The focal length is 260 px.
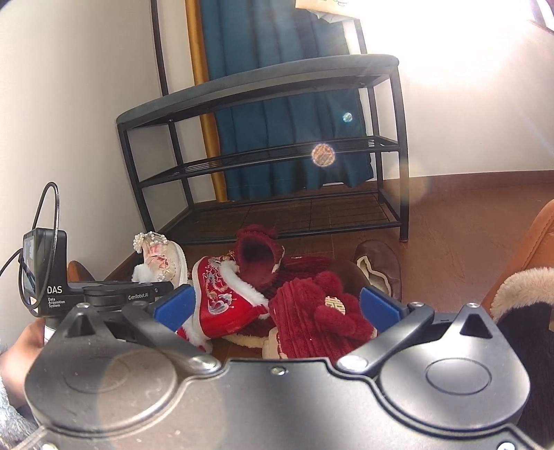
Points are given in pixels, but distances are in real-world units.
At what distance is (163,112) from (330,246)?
57.7 centimetres

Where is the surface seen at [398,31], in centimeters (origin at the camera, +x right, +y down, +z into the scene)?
(46.0, -75.5, 70.7)

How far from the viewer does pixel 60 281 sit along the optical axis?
0.555 ft

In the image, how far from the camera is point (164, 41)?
2.598ft

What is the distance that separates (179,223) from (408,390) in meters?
0.993

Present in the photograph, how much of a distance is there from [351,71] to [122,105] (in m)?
0.690

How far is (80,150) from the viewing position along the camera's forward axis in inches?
20.09

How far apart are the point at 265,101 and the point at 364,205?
51.0 cm

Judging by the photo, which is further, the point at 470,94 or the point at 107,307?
the point at 470,94

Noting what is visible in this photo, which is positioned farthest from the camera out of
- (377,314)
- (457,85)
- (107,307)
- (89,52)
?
(457,85)

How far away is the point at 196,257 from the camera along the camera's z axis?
2.400 feet

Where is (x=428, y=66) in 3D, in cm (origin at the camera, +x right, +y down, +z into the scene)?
(59.0, -63.4, 75.3)

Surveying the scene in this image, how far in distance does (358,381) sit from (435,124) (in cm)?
110.3

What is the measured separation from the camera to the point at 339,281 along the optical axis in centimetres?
28.1

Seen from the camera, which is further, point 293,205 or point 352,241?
point 293,205

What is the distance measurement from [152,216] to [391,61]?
2.797 ft

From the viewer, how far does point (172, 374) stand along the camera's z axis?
4.9 centimetres

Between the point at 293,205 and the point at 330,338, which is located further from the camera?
the point at 293,205

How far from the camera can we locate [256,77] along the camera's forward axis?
53.7 cm

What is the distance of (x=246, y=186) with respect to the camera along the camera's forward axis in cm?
98.3

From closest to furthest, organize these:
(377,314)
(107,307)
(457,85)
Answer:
(377,314) → (107,307) → (457,85)

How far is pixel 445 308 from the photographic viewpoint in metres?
0.401

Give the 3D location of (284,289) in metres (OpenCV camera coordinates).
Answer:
(0.007, 0.072, 0.294)
